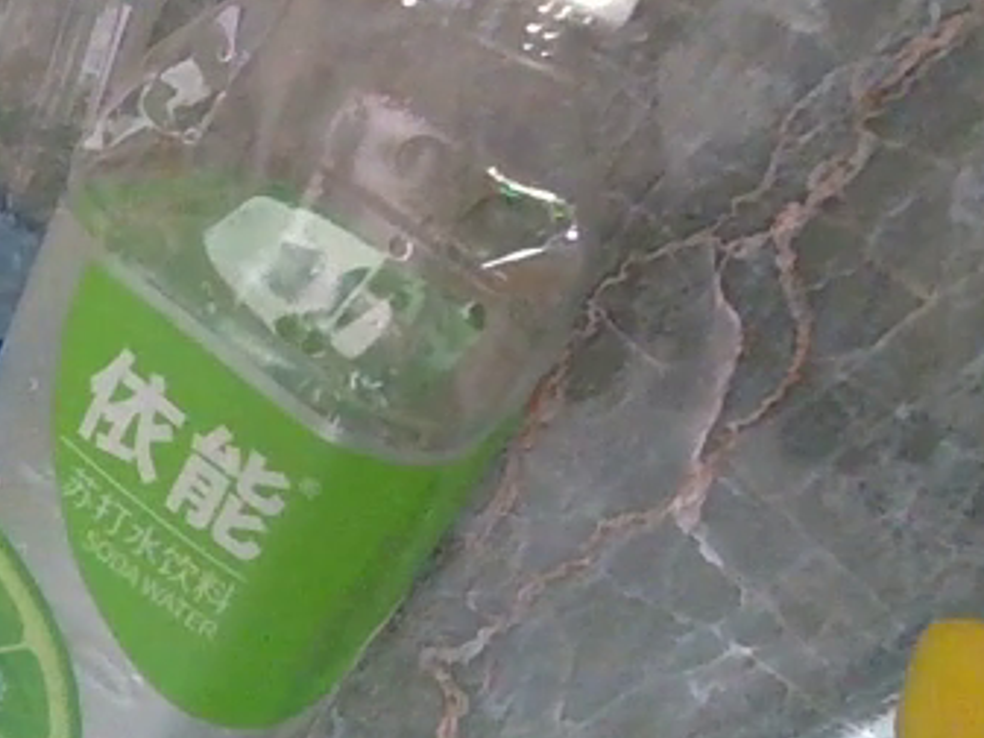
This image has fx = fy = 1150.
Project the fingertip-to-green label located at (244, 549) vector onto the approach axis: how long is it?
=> That'd be 26mm.
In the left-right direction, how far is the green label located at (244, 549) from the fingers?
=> Something like 10mm left.
